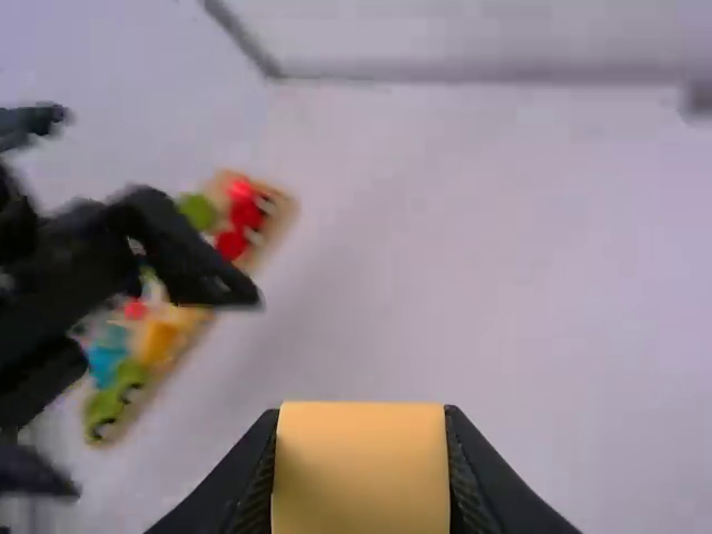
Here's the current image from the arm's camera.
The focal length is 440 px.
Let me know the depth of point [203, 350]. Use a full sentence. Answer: The range from the camera to point [203, 350] is 18.2 inches.
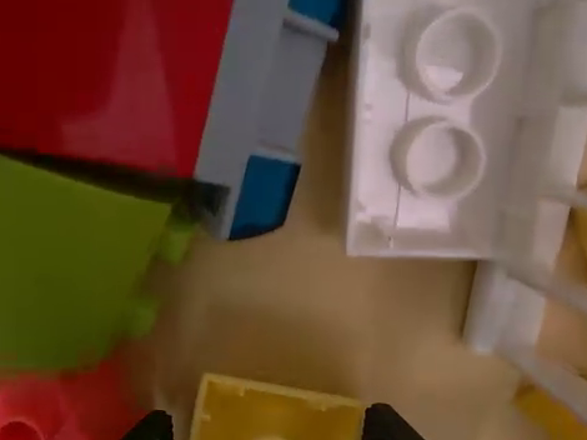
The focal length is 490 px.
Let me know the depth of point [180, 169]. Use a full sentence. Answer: The range from the camera to point [180, 169] is 2.9 inches.
